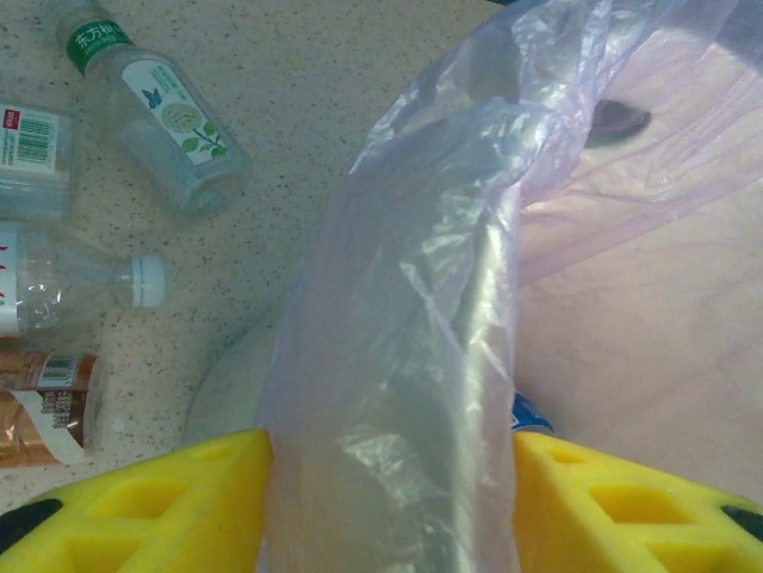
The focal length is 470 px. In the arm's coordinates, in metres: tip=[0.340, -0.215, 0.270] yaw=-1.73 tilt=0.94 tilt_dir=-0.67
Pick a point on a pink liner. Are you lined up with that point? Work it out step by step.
Pink liner: pixel (405, 299)
Spot straight below the gripper: (170, 441)
Offset right in the picture ~ -0.016 m, after correcting for the viewing angle (in raw pixels, the point is right of the landing spot)
Offset up in the picture ~ 0.023 m
Picture right, in the arm's axes = (cos(yaw), sin(yaw)) = (cos(-1.73), sin(-1.73)) = (-0.159, -0.987)
Picture up, in the arm's axes = (-sin(yaw), cos(yaw)) = (0.987, -0.159)
Move = offset right * picture right + offset up * picture up = -0.016 * (-0.159, -0.987) + 0.023 * (0.987, -0.159) = (0.025, 0.012) m
Goal = tip + move = (0.340, -0.215) + (0.025, 0.012) = (0.365, -0.203) m
Distance to move = sqrt(0.025**2 + 0.012**2) = 0.028 m
Lined up (within 0.02 m)? 0.028 >= 0.02, so no
